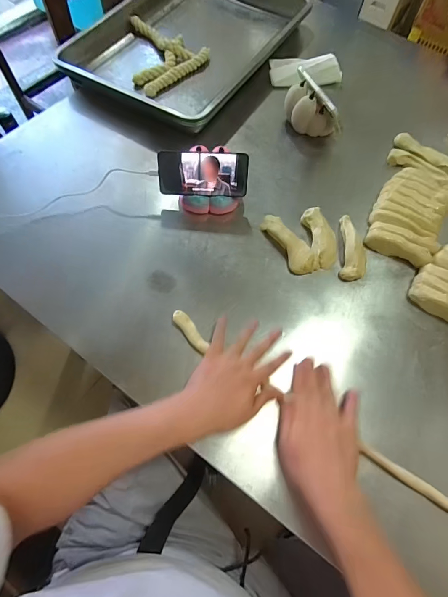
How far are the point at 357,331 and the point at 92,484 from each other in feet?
1.453

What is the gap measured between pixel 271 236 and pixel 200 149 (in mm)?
206

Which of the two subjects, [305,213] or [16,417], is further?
[16,417]

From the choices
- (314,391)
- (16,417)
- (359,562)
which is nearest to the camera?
(359,562)

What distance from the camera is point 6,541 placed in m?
0.271

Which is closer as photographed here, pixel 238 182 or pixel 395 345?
pixel 395 345

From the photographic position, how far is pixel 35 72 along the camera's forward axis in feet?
6.266

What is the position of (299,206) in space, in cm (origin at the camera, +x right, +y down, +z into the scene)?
(15.9, -19.6, 65.5)

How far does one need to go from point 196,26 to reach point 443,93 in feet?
2.297

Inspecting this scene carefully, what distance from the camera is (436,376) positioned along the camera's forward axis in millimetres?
507

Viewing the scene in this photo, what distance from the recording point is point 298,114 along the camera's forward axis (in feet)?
2.236

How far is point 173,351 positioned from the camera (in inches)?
19.16

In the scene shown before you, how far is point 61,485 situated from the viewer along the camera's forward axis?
1.074 feet

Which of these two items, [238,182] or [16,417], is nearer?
[238,182]

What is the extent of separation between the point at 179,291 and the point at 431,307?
43.6cm

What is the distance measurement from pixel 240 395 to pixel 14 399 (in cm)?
104.7

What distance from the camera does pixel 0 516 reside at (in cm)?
27.5

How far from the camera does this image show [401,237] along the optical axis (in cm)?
56.0

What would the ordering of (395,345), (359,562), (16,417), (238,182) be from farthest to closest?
(16,417) → (238,182) → (395,345) → (359,562)

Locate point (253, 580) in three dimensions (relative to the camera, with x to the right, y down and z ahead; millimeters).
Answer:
(43, 411, 454)

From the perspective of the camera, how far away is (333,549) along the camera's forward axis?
0.351 metres

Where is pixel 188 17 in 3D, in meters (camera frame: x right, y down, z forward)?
(-0.099, -0.775, 0.855)

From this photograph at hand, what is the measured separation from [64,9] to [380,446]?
1346 mm
